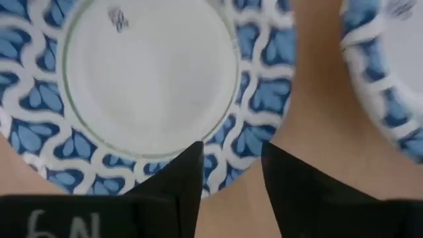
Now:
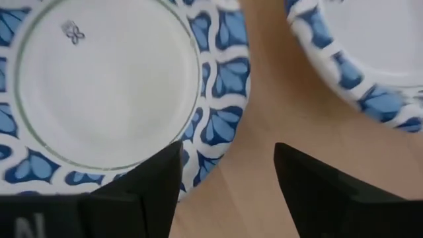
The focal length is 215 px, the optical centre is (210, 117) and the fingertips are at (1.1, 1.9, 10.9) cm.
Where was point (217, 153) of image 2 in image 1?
[244, 165]
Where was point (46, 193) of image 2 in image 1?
[88, 173]
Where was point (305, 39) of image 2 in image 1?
[355, 68]
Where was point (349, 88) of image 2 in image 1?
[391, 127]
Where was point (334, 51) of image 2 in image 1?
[385, 87]
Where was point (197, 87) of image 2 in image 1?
[233, 92]
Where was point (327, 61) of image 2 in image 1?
[375, 95]
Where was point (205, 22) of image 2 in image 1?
[253, 33]
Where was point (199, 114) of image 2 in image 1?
[232, 122]
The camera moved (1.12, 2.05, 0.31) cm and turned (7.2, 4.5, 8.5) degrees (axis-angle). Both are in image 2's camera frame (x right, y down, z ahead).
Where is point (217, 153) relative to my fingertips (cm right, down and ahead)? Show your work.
In image 1: (244, 165)
Lens distortion: small
With the camera's turn undone = (244, 165) rotated by (-7.2, -4.5, -8.5) degrees = (237, 189)
Parallax in y = 189 - 153 = 36 px
Pixels from centre = 189 - 117 = 72 px
Depth = (focal length × move down - pixels from centre × move ahead) / parallax = (215 × 2.05 - 72 × 0.31) / 36 = (440.75 - 22.32) / 36 = 418.43 / 36 = 11.6 cm
Right of the camera = (x - centre x) × depth / focal length = (217 - 210) × 11.6 / 215 = 0.4 cm
Down from the camera = (y - centre y) × depth / focal length = (153 - 117) × 11.6 / 215 = 1.9 cm
From the fingertips = (right, down, depth) - fingertips = (0.4, 1.9, 11.6) - (1.1, 1.9, 10.9) = (-0.7, 0.0, 0.7) cm
Between the fingers? maybe
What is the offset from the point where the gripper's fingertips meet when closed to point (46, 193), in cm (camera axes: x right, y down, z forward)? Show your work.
In image 1: (88, 173)
Lens distortion: small
With the camera's turn undone = (88, 173) rotated by (-7.2, -4.5, -8.5) degrees = (71, 227)
Parallax in y = 227 - 193 = 34 px
Pixels from centre = 227 - 117 = 110 px
Depth = (focal length × move down - pixels from centre × move ahead) / parallax = (215 × 2.05 - 110 × 0.31) / 34 = (440.75 - 34.1) / 34 = 406.65 / 34 = 12.0 cm
Right of the camera ≈ -9.3 cm
Down from the camera ≈ 4.3 cm
From the fingertips = (right, down, depth) - fingertips = (-9.3, 4.3, 12.0) - (1.1, 1.9, 10.9) = (-10.4, 2.4, 1.1) cm
Between the fingers? no
